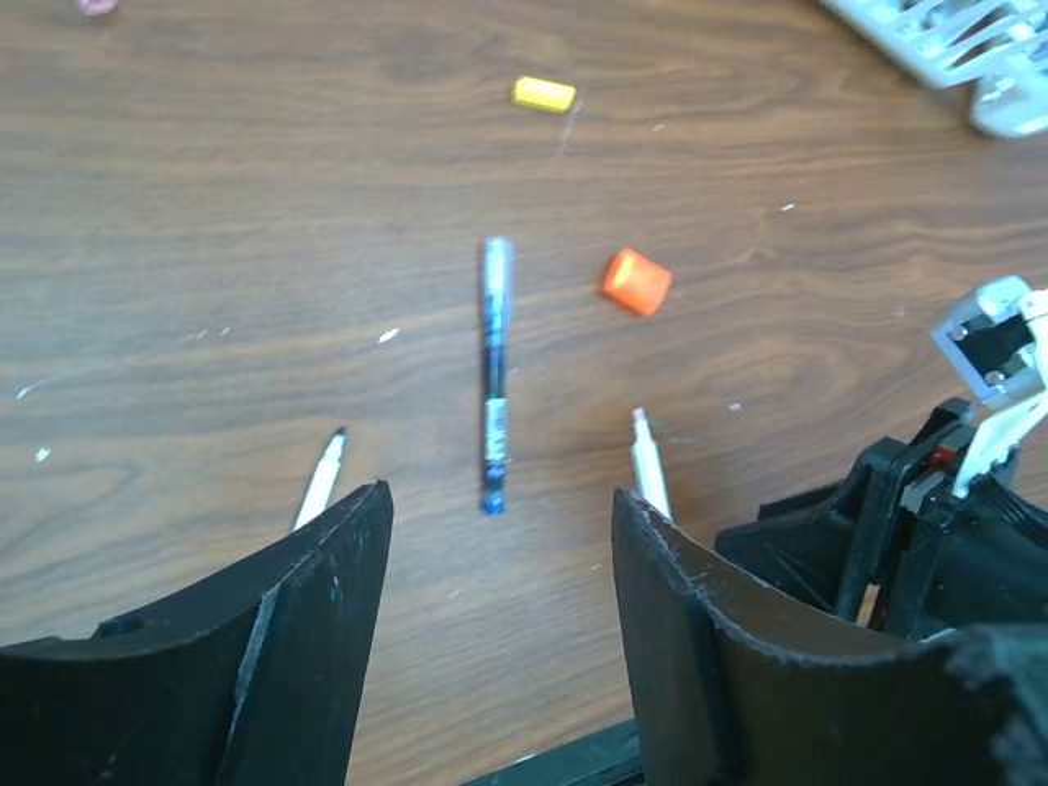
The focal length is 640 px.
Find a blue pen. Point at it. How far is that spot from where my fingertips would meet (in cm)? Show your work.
Where the fingertips would meet: at (499, 504), depth ≈ 14.8 cm
Blue pen: at (496, 246), depth ≈ 33.0 cm
Ahead = object depth - fingertip depth = 33.0 - 14.8 = 18.2 cm
Right of the fingertips ≈ -1.1 cm
Down from the fingertips ≈ -10.3 cm
Distance = sqrt(ahead^2 + right^2 + down^2) = sqrt(18.2^2 + (-1.1)^2 + (-10.3)^2) = 20.9 cm
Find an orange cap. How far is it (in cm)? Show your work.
Position in the image: (639, 282)
Edges: (610, 267), (663, 297)
Size in the image = sqrt((663 - 610)^2 + (297 - 267)^2) = 61 px
Actual size ≈ 3.4 cm
Depth = focal length * actual size / size in the image = 640 * 3.4 / 61 = 35.7 cm
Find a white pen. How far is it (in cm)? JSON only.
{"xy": [325, 474], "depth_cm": 29.4}
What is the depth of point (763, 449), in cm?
40.0
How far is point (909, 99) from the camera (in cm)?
46.8
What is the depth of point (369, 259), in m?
0.313
